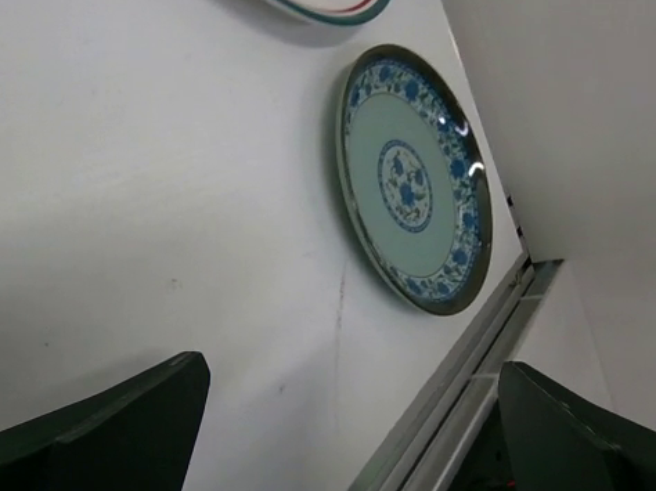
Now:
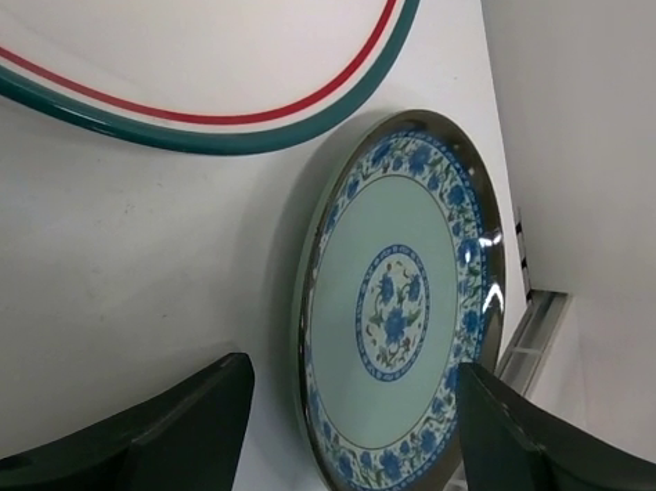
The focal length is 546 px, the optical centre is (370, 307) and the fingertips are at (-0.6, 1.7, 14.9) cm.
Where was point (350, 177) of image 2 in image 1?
[356, 84]
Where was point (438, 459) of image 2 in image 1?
[452, 299]
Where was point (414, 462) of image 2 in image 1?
[433, 295]
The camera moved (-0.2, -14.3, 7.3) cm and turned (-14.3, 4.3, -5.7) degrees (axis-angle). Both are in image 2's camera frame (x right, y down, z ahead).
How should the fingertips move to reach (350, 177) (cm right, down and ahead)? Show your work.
Same point in image 1: (356, 84)
Lens distortion: small
Without the rotation = (356, 84) rotated by (14.3, -4.3, 5.7) degrees = (343, -101)
Disparity in y = -101 − 177 = -278 px
Pixels from centre = -101 − 307 = -408 px
Depth = (focal length × move down − pixels from centre × move ahead) ÷ disparity = (546 × (-14.3) − (-408) × 7.3) ÷ (-278) = (-7807.8 − (-2978.4)) ÷ (-278) = -4829.4 ÷ (-278) = 17.4 cm
Right of the camera = (x − centre x) × depth ÷ focal length = (350 − 370) × 17.4 ÷ 546 = -0.6 cm
Down from the camera = (y − centre y) × depth ÷ focal length = (177 − 307) × 17.4 ÷ 546 = -4.1 cm
From the fingertips = (right, down, depth) − fingertips = (-0.6, -4.1, 17.4) − (-0.6, 1.7, 14.9) = (0.0, -5.8, 2.5) cm
Between the fingers? no
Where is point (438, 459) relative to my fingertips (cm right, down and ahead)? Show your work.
Same point in image 1: (452, 299)
Lens distortion: small
Without the rotation = (452, 299) rotated by (14.3, -4.3, 5.7) degrees = (420, 167)
Disparity in y = 167 − 459 = -292 px
Pixels from centre = 167 − 307 = -140 px
Depth = (focal length × move down − pixels from centre × move ahead) ÷ disparity = (546 × (-14.3) − (-140) × 7.3) ÷ (-292) = (-7807.8 − (-1022)) ÷ (-292) = -6785.8 ÷ (-292) = 23.2 cm
Right of the camera = (x − centre x) × depth ÷ focal length = (438 − 370) × 23.2 ÷ 546 = 2.9 cm
Down from the camera = (y − centre y) × depth ÷ focal length = (459 − 307) × 23.2 ÷ 546 = 6.5 cm
From the fingertips = (right, down, depth) − fingertips = (2.9, 6.5, 23.2) − (-0.6, 1.7, 14.9) = (3.5, 4.8, 8.3) cm
Between the fingers? no
